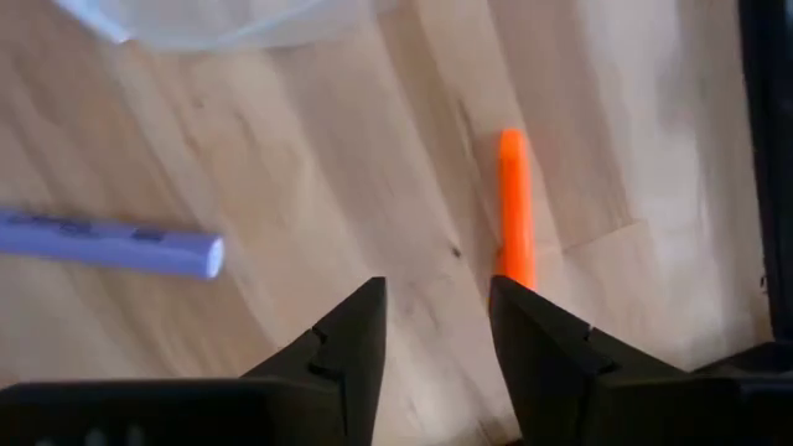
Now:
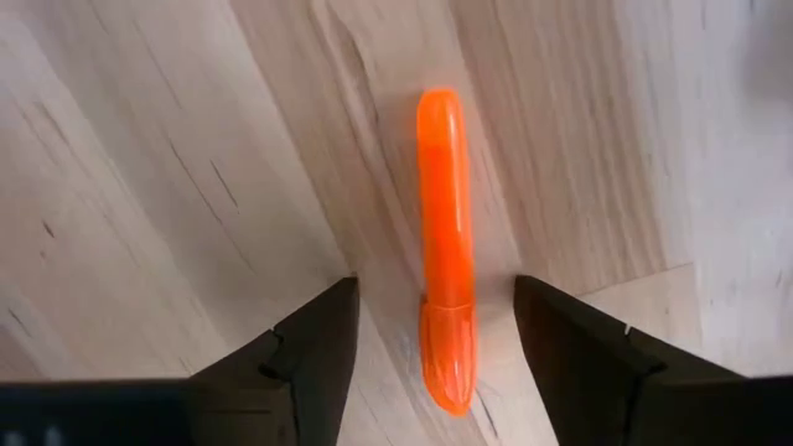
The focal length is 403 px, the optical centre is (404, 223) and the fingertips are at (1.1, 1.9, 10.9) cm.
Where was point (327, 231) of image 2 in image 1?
[446, 214]
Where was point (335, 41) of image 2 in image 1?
[456, 112]
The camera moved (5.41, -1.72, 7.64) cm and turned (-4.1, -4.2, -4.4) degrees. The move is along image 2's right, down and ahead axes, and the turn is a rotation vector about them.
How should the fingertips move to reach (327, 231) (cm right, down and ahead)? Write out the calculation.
Match in image 1: (446, 214)
Lens distortion: small
Without the rotation = (446, 214) rotated by (4.1, 4.2, 4.4) degrees = (478, 189)
Parallax in x = 478 − 327 = 151 px
Pixels from centre = 478 − 404 = 74 px
Depth = (focal length × move right − pixels from centre × move ahead) / parallax = (403 × 5.41 − 74 × 7.64) / 151 = (2180.23 − 565.36) / 151 = 1614.87 / 151 = 10.7 cm
Right of the camera = (x − centre x) × depth / focal length = (327 − 404) × 10.7 / 403 = -2.0 cm
Down from the camera = (y − centre y) × depth / focal length = (231 − 223) × 10.7 / 403 = 0.2 cm
Offset = (right, down, depth) − fingertips = (-2.0, 0.2, 10.7) − (1.1, 1.9, 10.9) = (-3.1, -1.7, -0.2) cm
Would the fingertips close on that exact spot? maybe
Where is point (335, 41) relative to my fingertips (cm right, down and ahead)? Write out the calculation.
Match in image 1: (456, 112)
Lens distortion: small
Without the rotation = (456, 112) rotated by (4.1, 4.2, 4.4) degrees = (498, 84)
Parallax in x = 498 − 335 = 163 px
Pixels from centre = 498 − 404 = 94 px
Depth = (focal length × move right − pixels from centre × move ahead) / parallax = (403 × 5.41 − 94 × 7.64) / 163 = (2180.23 − 718.16) / 163 = 1462.07 / 163 = 9.0 cm
Right of the camera = (x − centre x) × depth / focal length = (335 − 404) × 9.0 / 403 = -1.5 cm
Down from the camera = (y − centre y) × depth / focal length = (41 − 223) × 9.0 / 403 = -4.1 cm
Offset = (right, down, depth) − fingertips = (-1.5, -4.1, 9.0) − (1.1, 1.9, 10.9) = (-2.6, -6.0, -1.9) cm
Would the fingertips close on that exact spot? no
